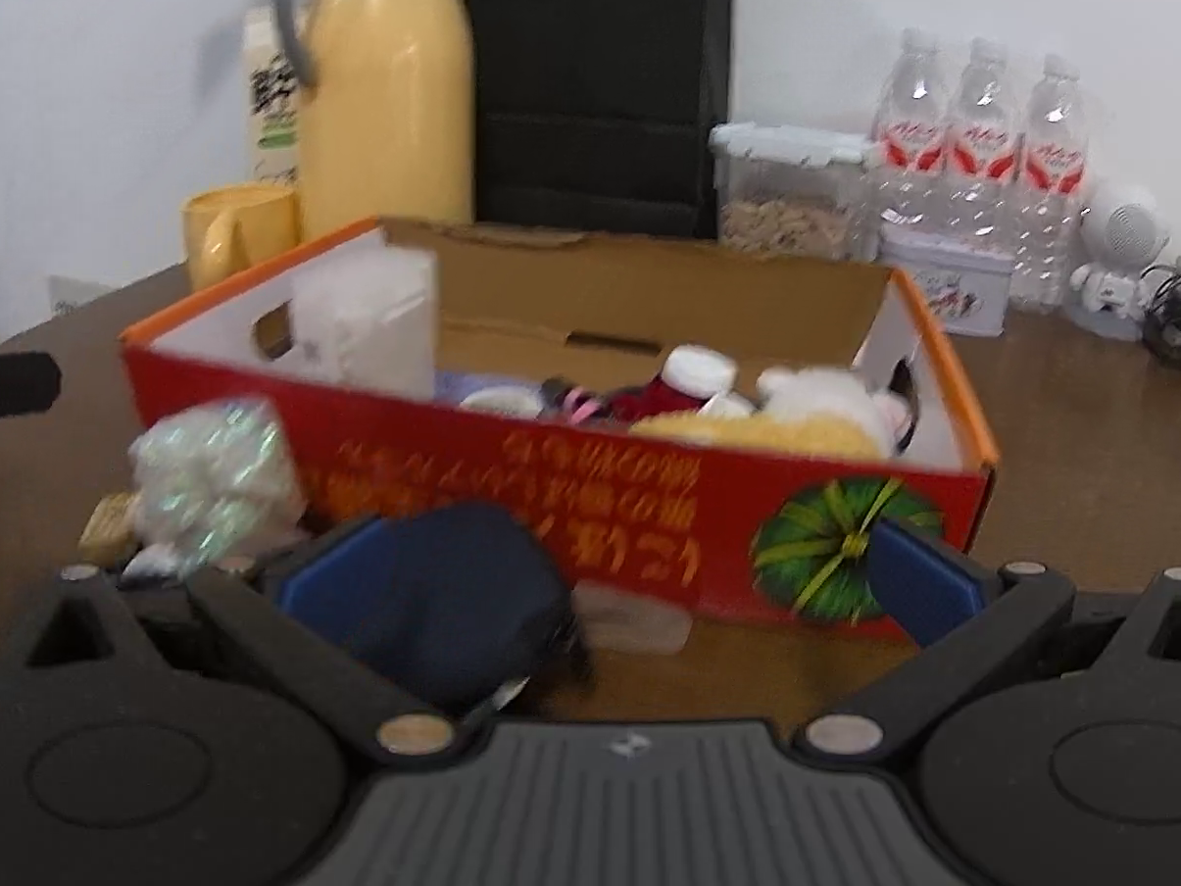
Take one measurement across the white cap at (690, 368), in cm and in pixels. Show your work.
True span ≈ 3.1 cm
Edge pixels: (667, 358), (732, 387)
Span in pixels = √((732 − 667)² + (387 − 358)²) = 71 px
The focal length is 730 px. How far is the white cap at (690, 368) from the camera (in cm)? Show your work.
Depth = focal length × true span ÷ span in pixels = 730 × 3.1 ÷ 71 = 31.9 cm
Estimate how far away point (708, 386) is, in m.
0.306
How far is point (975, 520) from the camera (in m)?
0.200
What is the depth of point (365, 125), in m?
0.468
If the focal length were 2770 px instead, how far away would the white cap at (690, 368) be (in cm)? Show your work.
Depth = focal length × true span ÷ span in pixels = 2770 × 3.1 ÷ 71 = 120.9 cm
